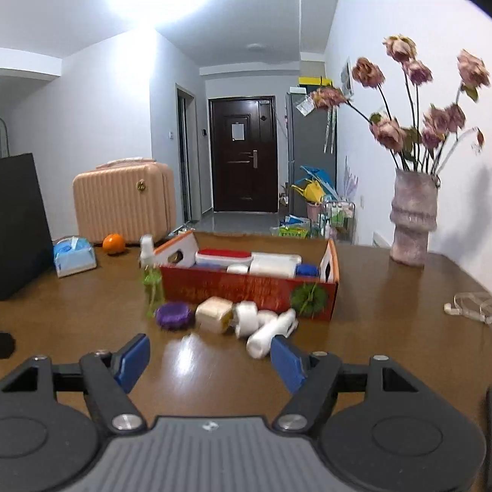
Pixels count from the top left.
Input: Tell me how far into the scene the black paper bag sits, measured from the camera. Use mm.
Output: around 506 mm
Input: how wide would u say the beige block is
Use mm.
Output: around 52 mm
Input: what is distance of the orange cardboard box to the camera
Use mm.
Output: around 415 mm
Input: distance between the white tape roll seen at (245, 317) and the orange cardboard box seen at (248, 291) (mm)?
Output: around 67 mm
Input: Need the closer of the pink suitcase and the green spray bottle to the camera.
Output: the green spray bottle
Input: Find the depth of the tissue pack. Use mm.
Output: around 612 mm
